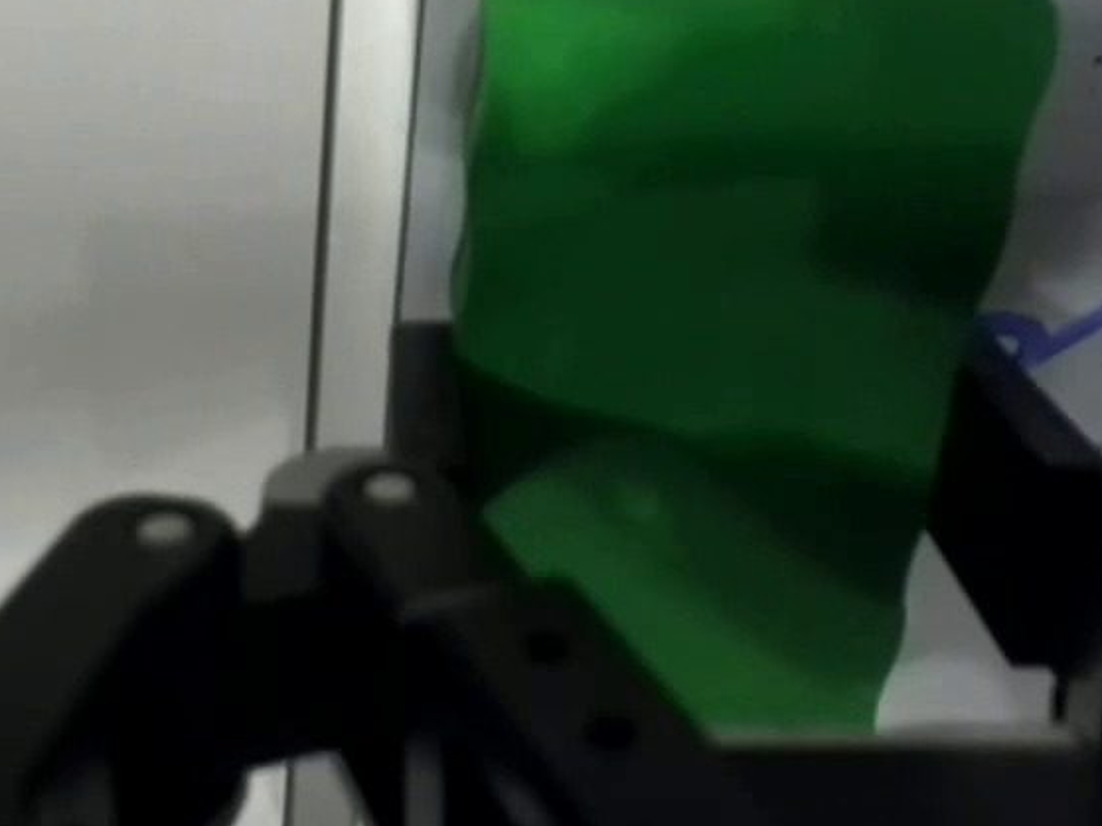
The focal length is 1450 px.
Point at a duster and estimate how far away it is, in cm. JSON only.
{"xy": [761, 129], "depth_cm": 15.1}
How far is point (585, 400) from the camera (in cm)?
15.6
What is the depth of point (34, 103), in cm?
22.7
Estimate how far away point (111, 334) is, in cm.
23.9
